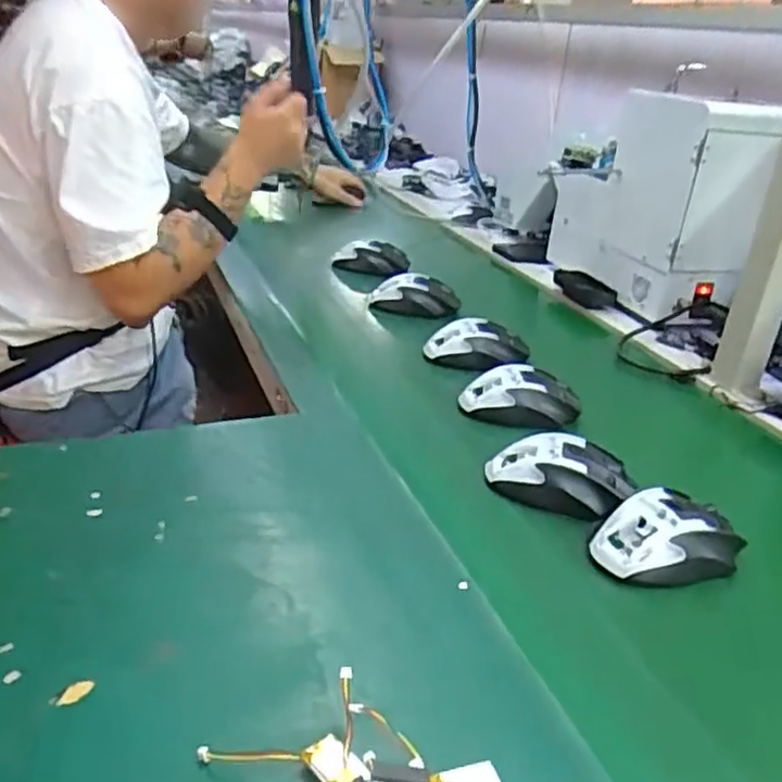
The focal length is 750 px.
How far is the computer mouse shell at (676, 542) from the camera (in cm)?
53.3
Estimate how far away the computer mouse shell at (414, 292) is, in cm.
99.1
